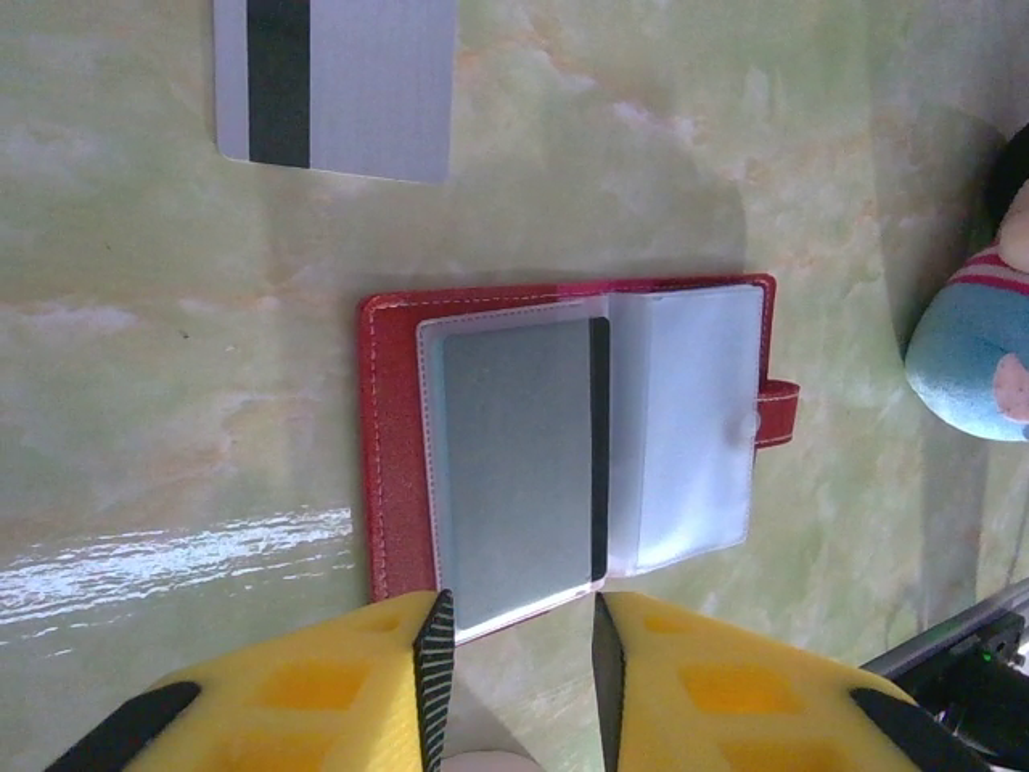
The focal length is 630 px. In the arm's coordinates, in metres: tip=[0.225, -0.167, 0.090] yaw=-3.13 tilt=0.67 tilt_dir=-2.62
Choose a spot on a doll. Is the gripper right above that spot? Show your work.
Doll: at (967, 362)
Where the gripper would land: (345, 448)
Gap right in the picture ≈ 0.266 m
Gap up in the picture ≈ 0.005 m
Picture right, in the arm's axes = (cos(yaw), sin(yaw)) = (cos(-3.13), sin(-3.13)) = (-1.000, -0.012)
Picture up, in the arm's axes = (-sin(yaw), cos(yaw)) = (0.012, -1.000)
Move = gap right * picture right + gap up * picture up = 0.266 * (-1.000, -0.012) + 0.005 * (0.012, -1.000) = (-0.266, -0.008) m
New position = tip + move = (0.225, -0.167) + (-0.266, -0.008) = (-0.041, -0.175) m
Length of the move = sqrt((-0.266)^2 + (-0.008)^2) = 0.266 m
Lined up (within 0.02 m)? 0.266 >= 0.02, so no
